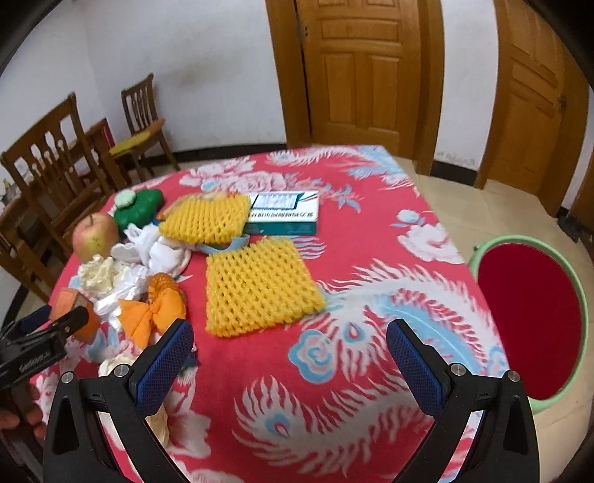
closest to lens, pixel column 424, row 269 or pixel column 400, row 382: pixel column 400, row 382
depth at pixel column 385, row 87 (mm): 1110
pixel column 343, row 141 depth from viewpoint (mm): 1542
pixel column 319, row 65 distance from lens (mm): 1162
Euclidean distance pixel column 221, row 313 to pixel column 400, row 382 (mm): 133
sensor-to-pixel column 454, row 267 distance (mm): 172
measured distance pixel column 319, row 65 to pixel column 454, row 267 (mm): 1628
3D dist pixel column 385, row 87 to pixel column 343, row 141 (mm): 545
